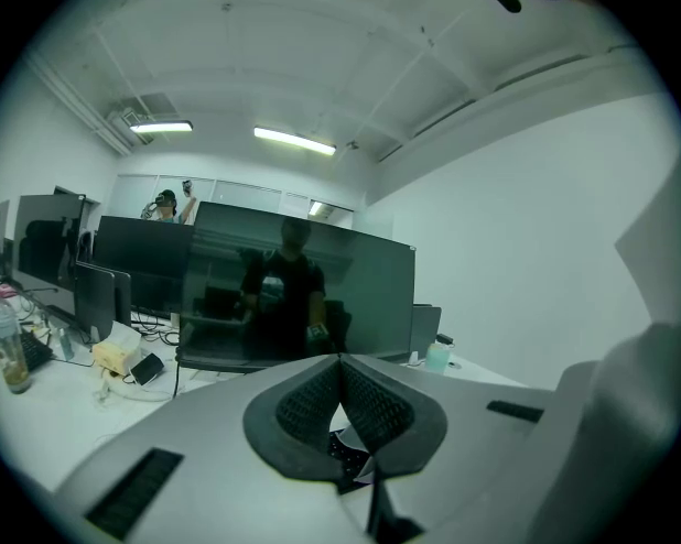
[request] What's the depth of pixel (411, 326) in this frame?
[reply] Approximately 0.52m.
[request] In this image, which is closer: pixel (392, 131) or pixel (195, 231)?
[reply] Pixel (195, 231).
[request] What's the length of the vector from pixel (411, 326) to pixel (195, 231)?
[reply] Approximately 0.66m.
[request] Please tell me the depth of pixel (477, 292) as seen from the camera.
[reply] Approximately 1.31m.
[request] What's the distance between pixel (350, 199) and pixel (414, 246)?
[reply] Approximately 1.93m.
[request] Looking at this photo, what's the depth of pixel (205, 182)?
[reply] Approximately 2.36m.
